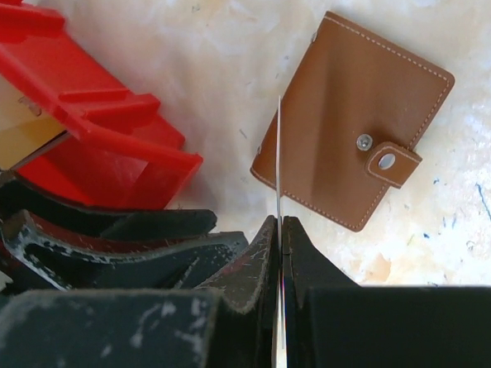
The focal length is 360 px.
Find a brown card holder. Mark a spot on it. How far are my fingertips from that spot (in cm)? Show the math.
Where the fingertips would meet: pixel (284, 221), depth ≈ 14.9 cm
Brown card holder: pixel (367, 90), depth ≈ 19.2 cm
Ahead = object depth - fingertip depth = 19.2 - 14.9 = 4.3 cm
Right of the fingertips ≈ 4.3 cm
Down from the fingertips ≈ -6.4 cm
Total distance = √(ahead² + right² + down²) = √(4.3² + 4.3² + (-6.4)²) = 8.8 cm
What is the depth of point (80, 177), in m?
0.280
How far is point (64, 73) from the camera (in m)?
0.204
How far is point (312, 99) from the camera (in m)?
0.201
